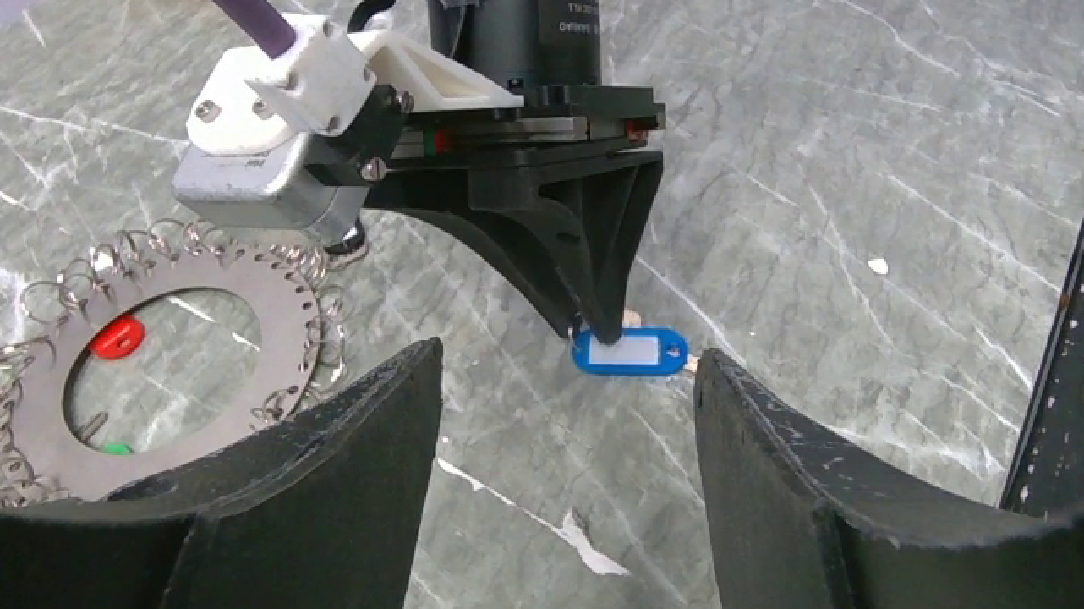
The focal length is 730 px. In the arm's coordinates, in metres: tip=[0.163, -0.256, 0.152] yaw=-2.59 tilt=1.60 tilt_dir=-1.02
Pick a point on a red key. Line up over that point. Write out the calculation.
Red key: at (117, 340)
Where the gripper would land: (614, 585)
Error right in the image ≈ -0.232 m
Error up in the image ≈ 0.111 m
Image right, in the arm's axes = (cos(yaw), sin(yaw)) = (cos(-2.59), sin(-2.59)) = (-0.852, -0.524)
Image up, in the arm's axes = (-sin(yaw), cos(yaw)) = (0.524, -0.852)
Move = error right × image right + error up × image up = -0.232 × (-0.852, -0.524) + 0.111 × (0.524, -0.852) = (0.256, 0.027) m
Goal = tip + move = (0.163, -0.256) + (0.256, 0.027) = (0.419, -0.229) m
Distance to move = √(0.256² + 0.027²) = 0.257 m
Lined up to begin with (within 0.02 m)? 0.257 ≥ 0.02, so no
